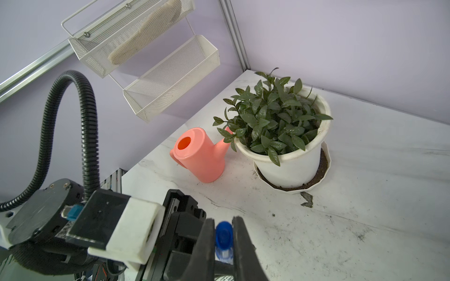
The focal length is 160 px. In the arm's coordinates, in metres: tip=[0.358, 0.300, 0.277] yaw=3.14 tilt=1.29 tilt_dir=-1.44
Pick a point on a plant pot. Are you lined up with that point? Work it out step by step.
Plant pot: pixel (296, 171)
Where the gripper would land if it went straight down: (220, 226)
Offset right in the image ≈ 0.068 m
Offset up in the image ≈ 0.125 m
Image right, in the arm's axes = (cos(yaw), sin(yaw)) = (cos(3.14), sin(3.14)) = (-1.000, 0.002)
Image up, in the arm's axes = (-sin(yaw), cos(yaw)) = (-0.002, -1.000)
Move = offset right · image right + offset up · image up = 0.068 · (-1.000, 0.002) + 0.125 · (-0.002, -1.000) = (-0.068, -0.125) m
Goal = tip + move = (0.358, 0.300) + (-0.068, -0.125) = (0.290, 0.175) m
Distance to move = √((-0.068)² + (-0.125)²) = 0.142 m
Lined up (within 0.02 m)? 0.142 ≥ 0.02, so no
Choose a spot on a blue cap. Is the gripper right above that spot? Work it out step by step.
Blue cap: pixel (224, 229)
Where the gripper would land if it went straight down: (220, 226)
Offset right in the image ≈ 0.006 m
Offset up in the image ≈ -0.004 m
Image right, in the arm's axes = (cos(yaw), sin(yaw)) = (cos(3.14), sin(3.14)) = (-1.000, 0.002)
Image up, in the arm's axes = (-sin(yaw), cos(yaw)) = (-0.002, -1.000)
Move = offset right · image right + offset up · image up = 0.006 · (-1.000, 0.002) + (-0.004) · (-0.002, -1.000) = (-0.006, 0.004) m
Goal = tip + move = (0.358, 0.300) + (-0.006, 0.004) = (0.352, 0.304) m
Distance to move = √((-0.006)² + 0.004²) = 0.007 m
Lined up (within 0.02 m)? 0.007 < 0.02, so yes
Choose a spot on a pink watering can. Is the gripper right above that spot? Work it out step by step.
Pink watering can: pixel (200, 155)
Where the gripper would land if it went straight down: (220, 226)
Offset right in the image ≈ -0.120 m
Offset up in the image ≈ 0.205 m
Image right, in the arm's axes = (cos(yaw), sin(yaw)) = (cos(3.14), sin(3.14)) = (-1.000, 0.002)
Image up, in the arm's axes = (-sin(yaw), cos(yaw)) = (-0.002, -1.000)
Move = offset right · image right + offset up · image up = -0.120 · (-1.000, 0.002) + 0.205 · (-0.002, -1.000) = (0.120, -0.205) m
Goal = tip + move = (0.358, 0.300) + (0.120, -0.205) = (0.478, 0.095) m
Distance to move = √(0.120² + (-0.205)²) = 0.238 m
Lined up (within 0.02 m)? 0.238 ≥ 0.02, so no
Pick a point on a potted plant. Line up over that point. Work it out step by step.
Potted plant: pixel (279, 126)
Where the gripper would land if it went straight down: (220, 226)
Offset right in the image ≈ 0.060 m
Offset up in the image ≈ 0.158 m
Image right, in the arm's axes = (cos(yaw), sin(yaw)) = (cos(3.14), sin(3.14)) = (-1.000, 0.002)
Image up, in the arm's axes = (-sin(yaw), cos(yaw)) = (-0.002, -1.000)
Move = offset right · image right + offset up · image up = 0.060 · (-1.000, 0.002) + 0.158 · (-0.002, -1.000) = (-0.060, -0.158) m
Goal = tip + move = (0.358, 0.300) + (-0.060, -0.158) = (0.298, 0.142) m
Distance to move = √((-0.060)² + (-0.158)²) = 0.169 m
Lined up already (within 0.02 m)? 0.169 ≥ 0.02, so no
